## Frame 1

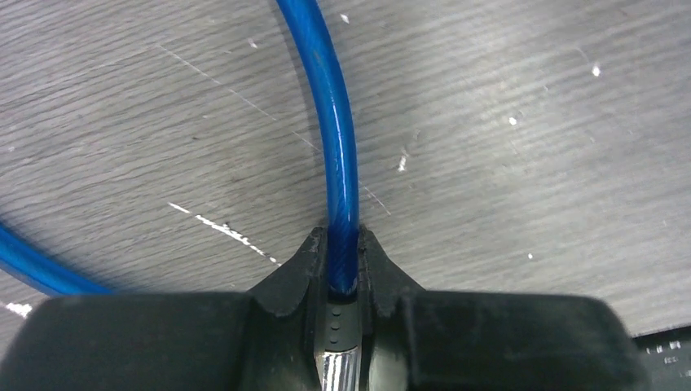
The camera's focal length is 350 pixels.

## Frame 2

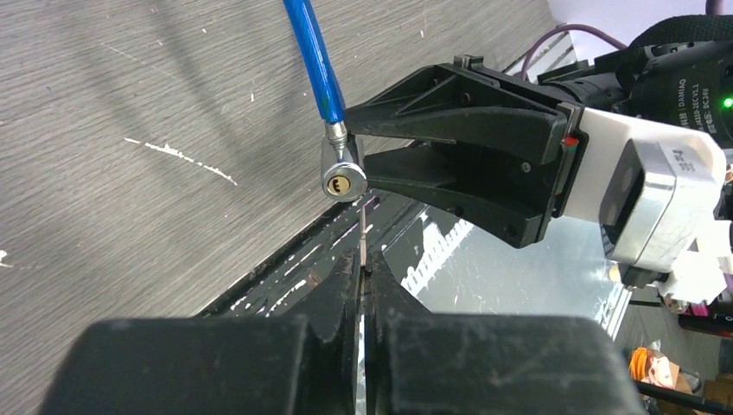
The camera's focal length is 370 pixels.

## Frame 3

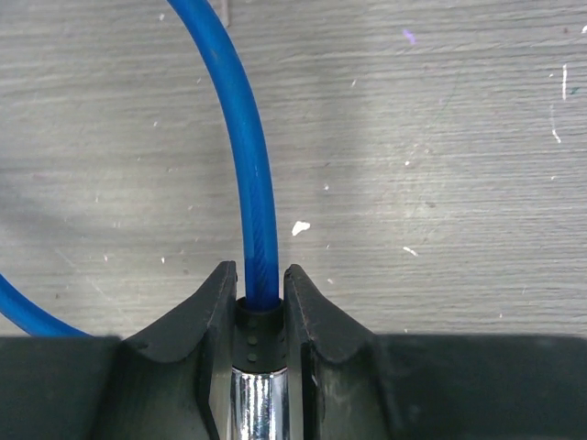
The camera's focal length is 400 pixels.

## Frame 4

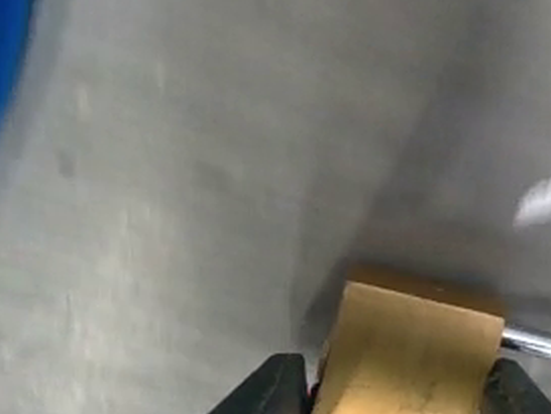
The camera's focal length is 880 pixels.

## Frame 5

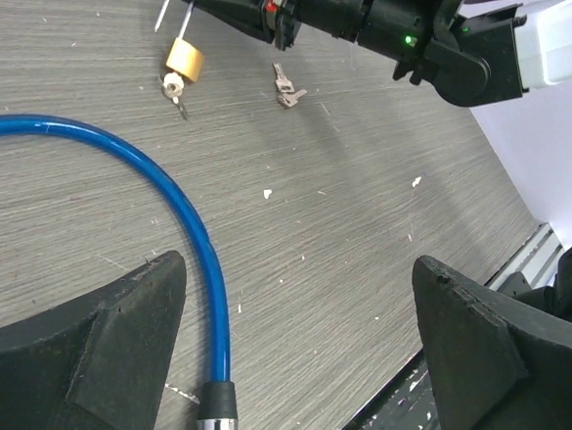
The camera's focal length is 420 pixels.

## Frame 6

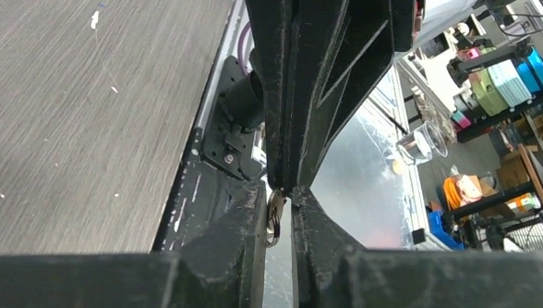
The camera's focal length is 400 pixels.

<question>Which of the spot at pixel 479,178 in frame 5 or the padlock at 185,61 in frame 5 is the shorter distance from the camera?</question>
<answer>Measured from the camera, the closer of the spot at pixel 479,178 in frame 5 and the padlock at 185,61 in frame 5 is the padlock at 185,61 in frame 5.</answer>
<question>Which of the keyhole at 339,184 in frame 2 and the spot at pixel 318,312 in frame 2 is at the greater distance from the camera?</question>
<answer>Depth comparison of the keyhole at 339,184 in frame 2 and the spot at pixel 318,312 in frame 2: the farther is the keyhole at 339,184 in frame 2.</answer>
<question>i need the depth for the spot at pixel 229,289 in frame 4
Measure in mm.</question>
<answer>Seen from the camera, the spot at pixel 229,289 in frame 4 lies at a depth of 148 millimetres.</answer>
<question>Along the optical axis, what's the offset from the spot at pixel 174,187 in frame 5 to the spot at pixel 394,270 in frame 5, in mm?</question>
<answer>The camera's distance to the spot at pixel 394,270 in frame 5 is greater than its distance to the spot at pixel 174,187 in frame 5 by 119 millimetres.</answer>
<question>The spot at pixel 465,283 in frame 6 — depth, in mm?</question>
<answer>The distance between the camera and the spot at pixel 465,283 in frame 6 comes out to 32 millimetres.</answer>
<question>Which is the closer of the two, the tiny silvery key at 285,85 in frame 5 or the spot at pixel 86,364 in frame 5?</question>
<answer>Comparing how far the tiny silvery key at 285,85 in frame 5 and the spot at pixel 86,364 in frame 5 are from the camera, the nearer is the spot at pixel 86,364 in frame 5.</answer>
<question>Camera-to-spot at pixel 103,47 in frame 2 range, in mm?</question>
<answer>Relative to the camera, the spot at pixel 103,47 in frame 2 sits at a depth of 239 millimetres.</answer>
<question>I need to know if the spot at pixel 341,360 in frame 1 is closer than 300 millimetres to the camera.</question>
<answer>yep</answer>
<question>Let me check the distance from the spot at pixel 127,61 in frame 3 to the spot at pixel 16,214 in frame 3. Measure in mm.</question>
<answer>Between the spot at pixel 127,61 in frame 3 and the spot at pixel 16,214 in frame 3, the distance is 110 millimetres.</answer>
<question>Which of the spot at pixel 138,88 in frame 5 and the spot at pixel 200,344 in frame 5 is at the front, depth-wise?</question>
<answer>Measured from the camera, the closer of the spot at pixel 138,88 in frame 5 and the spot at pixel 200,344 in frame 5 is the spot at pixel 200,344 in frame 5.</answer>
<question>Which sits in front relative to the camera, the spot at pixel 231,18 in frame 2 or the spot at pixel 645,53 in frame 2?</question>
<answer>Depth-wise, of the spot at pixel 231,18 in frame 2 and the spot at pixel 645,53 in frame 2, the nearer is the spot at pixel 645,53 in frame 2.</answer>
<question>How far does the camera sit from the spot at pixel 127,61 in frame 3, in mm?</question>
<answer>The distance between the lens and the spot at pixel 127,61 in frame 3 is 200 millimetres.</answer>
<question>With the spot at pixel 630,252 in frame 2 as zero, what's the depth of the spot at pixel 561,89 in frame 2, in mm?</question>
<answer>Along the optical axis, the spot at pixel 561,89 in frame 2 lies beyond the spot at pixel 630,252 in frame 2 by 72 millimetres.</answer>
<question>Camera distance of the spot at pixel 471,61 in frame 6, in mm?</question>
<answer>The spot at pixel 471,61 in frame 6 lies at roughly 1299 millimetres from the camera.</answer>
